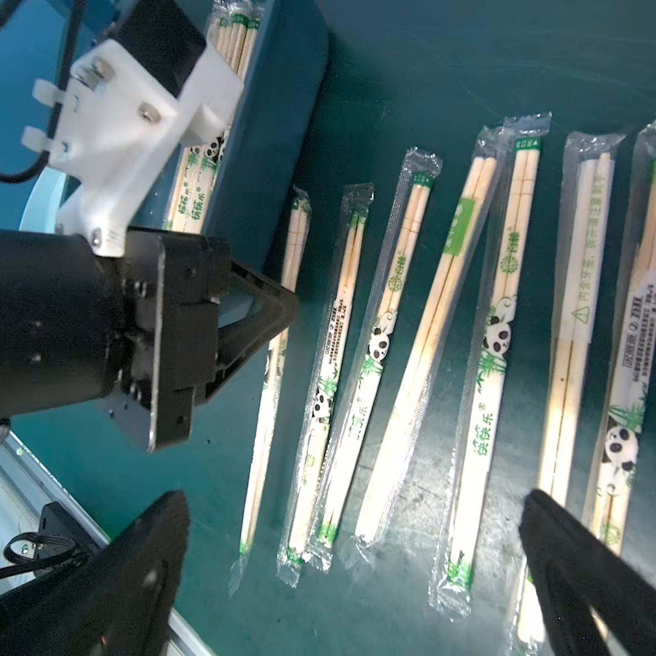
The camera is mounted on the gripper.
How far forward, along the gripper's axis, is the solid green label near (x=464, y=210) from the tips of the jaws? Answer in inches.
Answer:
Around 5.0 inches forward.
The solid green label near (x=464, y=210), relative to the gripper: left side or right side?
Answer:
For the solid green label near (x=464, y=210), it's right.
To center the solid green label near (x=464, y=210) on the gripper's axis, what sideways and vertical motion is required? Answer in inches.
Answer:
It's 2.3 inches right and 1.9 inches up in the gripper's frame.
